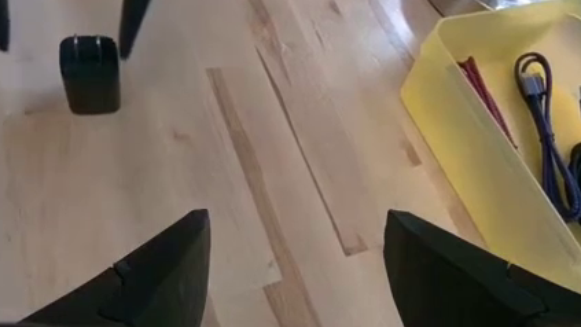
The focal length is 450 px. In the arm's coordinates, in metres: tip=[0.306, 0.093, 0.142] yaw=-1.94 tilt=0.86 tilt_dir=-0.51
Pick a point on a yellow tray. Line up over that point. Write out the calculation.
Yellow tray: pixel (570, 28)
Going straight down, the gripper lands at: (234, 326)
Gap right in the picture ≈ 0.284 m
Gap up in the picture ≈ 0.250 m
Picture right, in the arm's axes = (cos(yaw), sin(yaw)) = (cos(-1.94), sin(-1.94)) = (-0.361, -0.933)
Picture up, in the arm's axes = (-sin(yaw), cos(yaw)) = (0.933, -0.361)
Move = gap right * picture right + gap up * picture up = 0.284 * (-0.361, -0.933) + 0.250 * (0.933, -0.361) = (0.131, -0.355) m
New position = tip + move = (0.306, 0.093) + (0.131, -0.355) = (0.437, -0.262) m
Length of the move = sqrt(0.131^2 + (-0.355)^2) = 0.378 m
Lined up before the move (within 0.02 m)? 0.378 >= 0.02, so no
